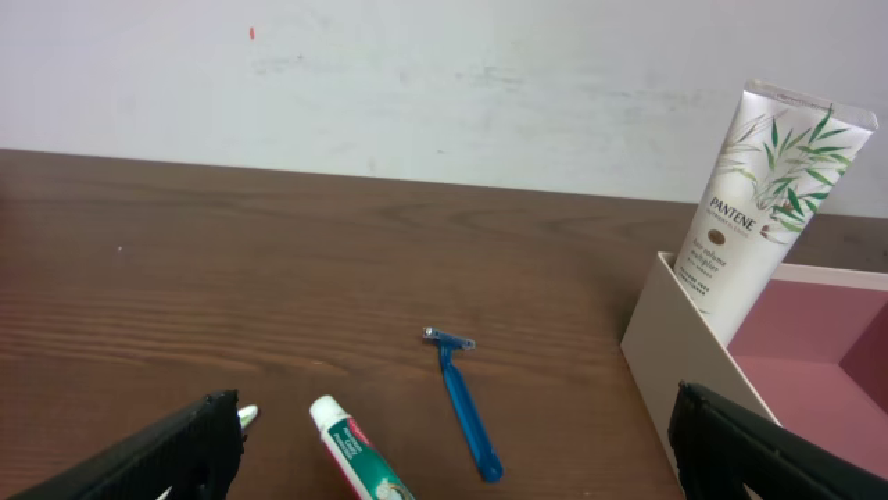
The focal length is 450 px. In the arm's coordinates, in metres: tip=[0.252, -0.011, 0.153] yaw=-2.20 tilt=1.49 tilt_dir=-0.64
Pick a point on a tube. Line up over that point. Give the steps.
Tube: at (797, 136)
Going straight down, the gripper lands: below the picture
Error right in the picture ≈ 0.180 m
Error up in the picture ≈ 0.164 m
Picture right, in the arm's axes = (cos(yaw), sin(yaw)) = (cos(-2.20), sin(-2.20)) = (-0.589, -0.808)
Picture up, in the arm's axes = (-sin(yaw), cos(yaw)) = (0.808, -0.589)
Move = error right × picture right + error up × picture up = 0.180 × (-0.589, -0.808) + 0.164 × (0.808, -0.589) = (0.026, -0.242) m
New position = tip + move = (0.252, -0.011) + (0.026, -0.242) = (0.278, -0.253) m
Distance to move = √(0.026² + (-0.242)²) = 0.243 m
Lined up to begin with (within 0.02 m)? 0.243 ≥ 0.02, so no
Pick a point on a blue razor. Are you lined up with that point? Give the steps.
Blue razor: at (451, 342)
Going straight down, the gripper lands: below the picture
Error right in the picture ≈ 0.025 m
Error up in the picture ≈ 0.200 m
Picture right, in the arm's axes = (cos(yaw), sin(yaw)) = (cos(-2.20), sin(-2.20)) = (-0.589, -0.808)
Picture up, in the arm's axes = (-sin(yaw), cos(yaw)) = (0.808, -0.589)
Move = error right × picture right + error up × picture up = 0.025 × (-0.589, -0.808) + 0.200 × (0.808, -0.589) = (0.147, -0.138) m
New position = tip + move = (0.252, -0.011) + (0.147, -0.138) = (0.399, -0.149) m
Distance to move = √(0.147² + (-0.138)²) = 0.202 m
Lined up (within 0.02 m)? 0.202 ≥ 0.02, so no
